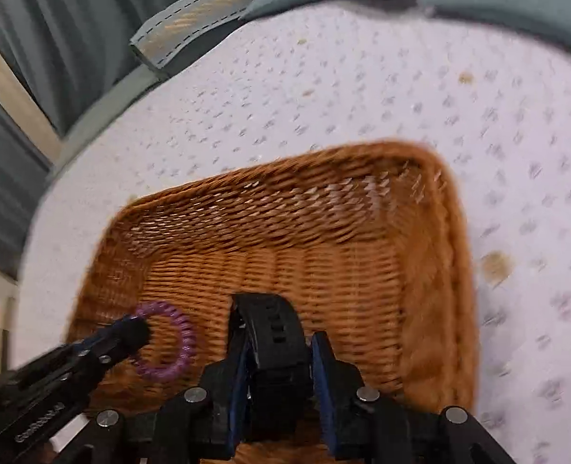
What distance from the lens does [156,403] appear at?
16.6 cm

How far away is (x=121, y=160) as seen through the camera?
0.519 m

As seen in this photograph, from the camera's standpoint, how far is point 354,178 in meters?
0.175

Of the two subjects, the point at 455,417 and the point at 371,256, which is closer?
the point at 455,417

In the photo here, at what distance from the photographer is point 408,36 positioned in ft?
1.218

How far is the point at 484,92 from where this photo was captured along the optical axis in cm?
25.0

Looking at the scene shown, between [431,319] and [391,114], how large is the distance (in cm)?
24.4

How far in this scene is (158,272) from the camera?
0.860ft

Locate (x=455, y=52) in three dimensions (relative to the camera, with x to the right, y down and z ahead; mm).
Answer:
(235, -258, 304)

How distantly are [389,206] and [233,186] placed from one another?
107 millimetres

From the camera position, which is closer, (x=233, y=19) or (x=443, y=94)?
(x=443, y=94)

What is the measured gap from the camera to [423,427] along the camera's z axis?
62 mm

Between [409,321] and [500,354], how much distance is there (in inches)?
2.38

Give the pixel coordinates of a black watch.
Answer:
(270, 328)

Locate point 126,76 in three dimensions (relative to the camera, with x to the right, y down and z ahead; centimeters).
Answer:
(-105.3, -108.4, 157.6)

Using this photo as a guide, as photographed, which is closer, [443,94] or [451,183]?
[451,183]

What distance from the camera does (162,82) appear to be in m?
0.970

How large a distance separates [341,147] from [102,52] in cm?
221.7
